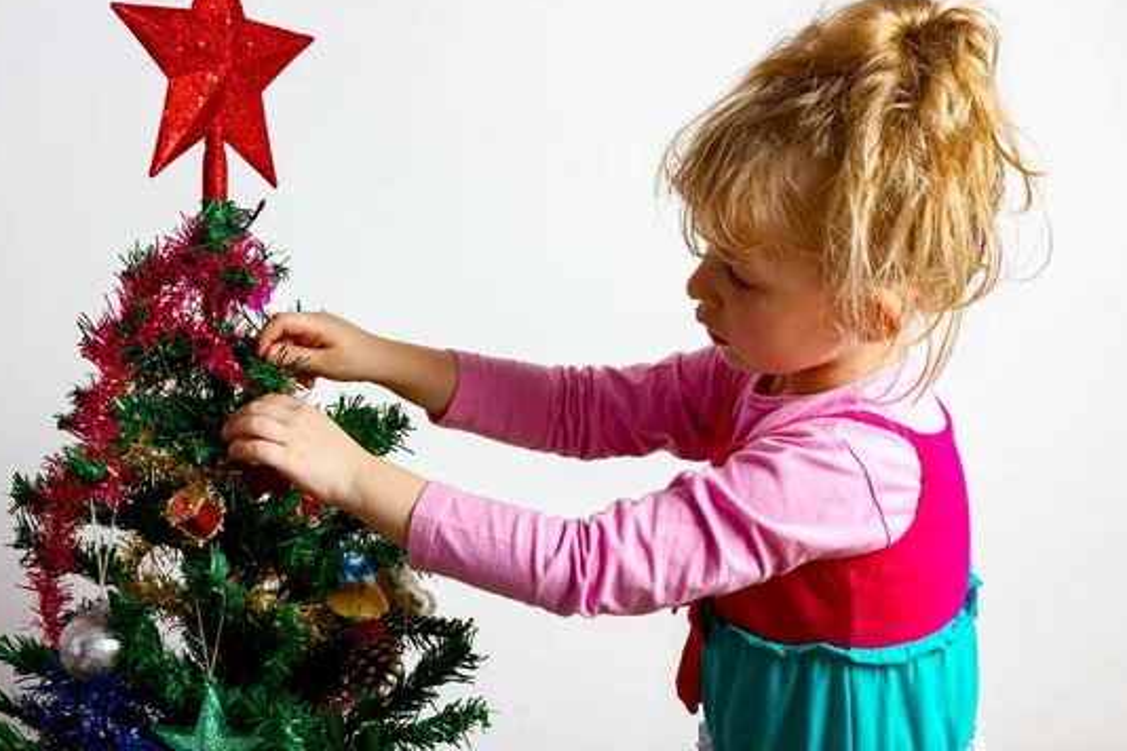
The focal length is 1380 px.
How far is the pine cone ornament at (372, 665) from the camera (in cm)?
84.6
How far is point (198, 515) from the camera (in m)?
0.75
